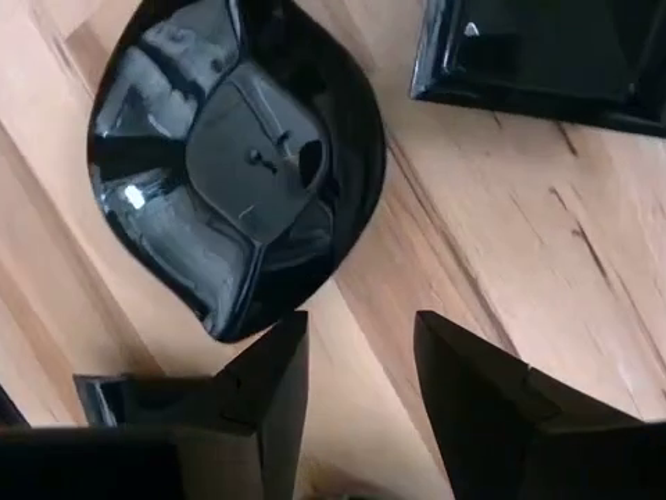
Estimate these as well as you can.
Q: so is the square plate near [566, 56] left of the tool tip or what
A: No
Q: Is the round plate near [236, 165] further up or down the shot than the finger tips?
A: Up
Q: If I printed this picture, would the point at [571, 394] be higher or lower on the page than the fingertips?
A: Lower
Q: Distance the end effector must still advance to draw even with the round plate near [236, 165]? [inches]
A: About 0.8 in
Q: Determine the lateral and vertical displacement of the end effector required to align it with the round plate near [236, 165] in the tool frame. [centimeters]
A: Left 3.3 cm, up 3.5 cm
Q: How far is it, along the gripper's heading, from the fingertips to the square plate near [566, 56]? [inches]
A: About 1.0 in
